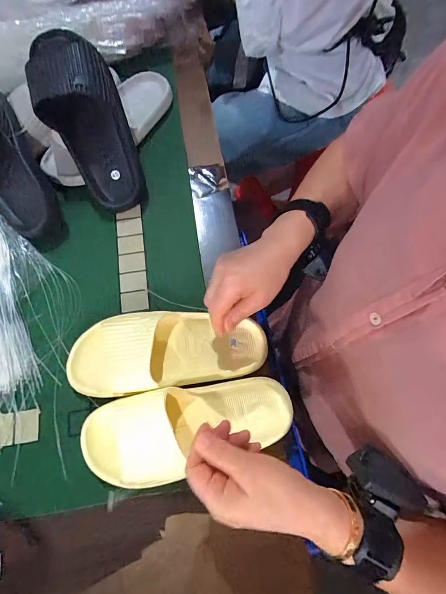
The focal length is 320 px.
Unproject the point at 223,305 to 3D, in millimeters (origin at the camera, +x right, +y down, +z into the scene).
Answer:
(1, 10, 354)

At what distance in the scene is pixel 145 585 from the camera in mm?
354

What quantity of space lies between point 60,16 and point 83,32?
0.133 ft

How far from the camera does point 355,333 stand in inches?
12.17

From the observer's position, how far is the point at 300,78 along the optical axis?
0.633 meters

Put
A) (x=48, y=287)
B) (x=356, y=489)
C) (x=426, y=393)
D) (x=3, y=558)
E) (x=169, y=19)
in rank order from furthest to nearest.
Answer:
(x=169, y=19)
(x=48, y=287)
(x=3, y=558)
(x=356, y=489)
(x=426, y=393)

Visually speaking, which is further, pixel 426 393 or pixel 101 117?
pixel 101 117

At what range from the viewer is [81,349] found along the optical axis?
0.416m

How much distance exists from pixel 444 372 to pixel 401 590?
0.185 meters

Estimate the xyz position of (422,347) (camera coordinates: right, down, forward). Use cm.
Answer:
(15.5, 3.9, 24.9)

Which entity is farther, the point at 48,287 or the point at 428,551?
the point at 48,287

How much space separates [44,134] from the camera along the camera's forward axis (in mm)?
512

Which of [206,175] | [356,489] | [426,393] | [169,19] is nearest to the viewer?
[426,393]

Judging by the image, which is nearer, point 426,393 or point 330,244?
point 426,393

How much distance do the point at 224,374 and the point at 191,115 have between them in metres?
0.516

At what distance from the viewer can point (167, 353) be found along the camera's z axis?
1.387ft

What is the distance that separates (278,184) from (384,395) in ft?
3.090

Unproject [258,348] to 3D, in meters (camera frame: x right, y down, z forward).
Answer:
(0.046, 0.068, 0.421)

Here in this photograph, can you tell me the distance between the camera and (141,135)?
54.7cm

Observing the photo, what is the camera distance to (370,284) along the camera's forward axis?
0.954ft

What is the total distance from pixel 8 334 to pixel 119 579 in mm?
327

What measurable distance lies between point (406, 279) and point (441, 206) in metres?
0.059

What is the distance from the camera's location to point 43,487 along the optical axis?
1.250ft
